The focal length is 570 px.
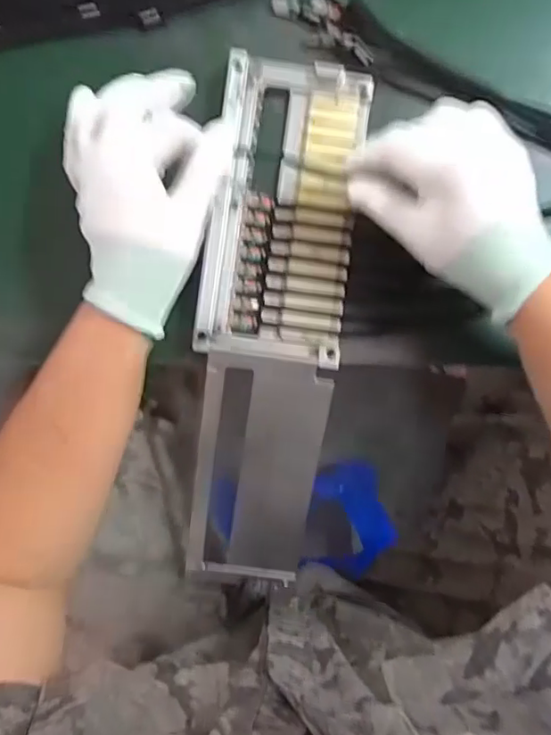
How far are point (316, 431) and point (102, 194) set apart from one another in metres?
0.211

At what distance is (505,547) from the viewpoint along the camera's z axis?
0.442 metres

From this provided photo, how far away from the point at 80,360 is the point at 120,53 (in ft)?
0.734

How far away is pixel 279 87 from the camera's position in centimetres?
39.4

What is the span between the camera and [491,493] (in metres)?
0.459

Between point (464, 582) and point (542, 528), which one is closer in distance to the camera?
point (542, 528)

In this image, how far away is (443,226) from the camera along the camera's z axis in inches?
12.51

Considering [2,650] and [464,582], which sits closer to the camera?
[2,650]

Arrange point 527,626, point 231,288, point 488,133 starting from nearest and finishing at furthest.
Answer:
1. point 527,626
2. point 488,133
3. point 231,288

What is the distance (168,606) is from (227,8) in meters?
0.454

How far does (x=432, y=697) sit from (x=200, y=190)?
0.302 metres

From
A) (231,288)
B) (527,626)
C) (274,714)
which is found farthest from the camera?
(231,288)

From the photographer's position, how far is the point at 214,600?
49.2 centimetres

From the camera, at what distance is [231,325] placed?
1.284ft

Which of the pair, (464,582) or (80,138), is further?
(464,582)

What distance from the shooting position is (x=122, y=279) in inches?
12.99

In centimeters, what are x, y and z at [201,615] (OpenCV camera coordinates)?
(-6.3, 21.0, 48.1)

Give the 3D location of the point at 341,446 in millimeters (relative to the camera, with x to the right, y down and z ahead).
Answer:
(122, 145, 1045)

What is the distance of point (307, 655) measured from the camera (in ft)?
1.079

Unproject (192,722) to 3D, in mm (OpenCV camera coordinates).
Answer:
(-40, 172, 274)

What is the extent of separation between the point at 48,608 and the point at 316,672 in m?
0.180

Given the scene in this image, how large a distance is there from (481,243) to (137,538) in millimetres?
323

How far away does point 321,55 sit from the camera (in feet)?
1.319
